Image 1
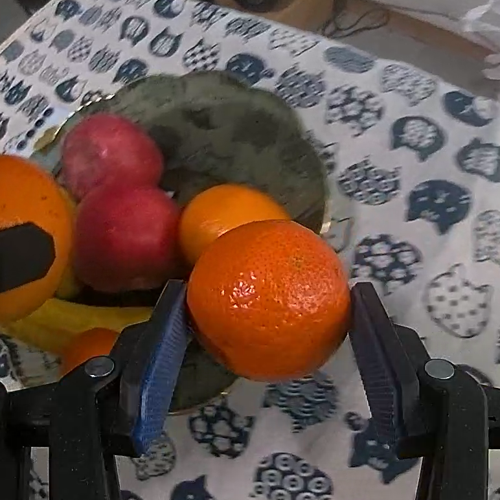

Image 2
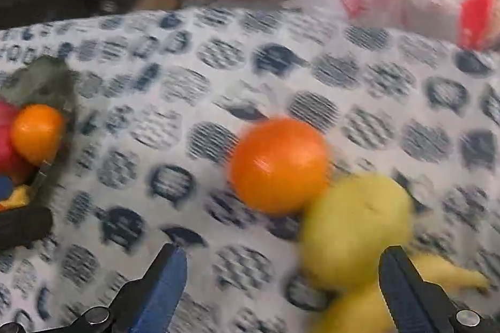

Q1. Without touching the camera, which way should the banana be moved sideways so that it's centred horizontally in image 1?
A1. right

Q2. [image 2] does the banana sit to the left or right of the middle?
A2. right

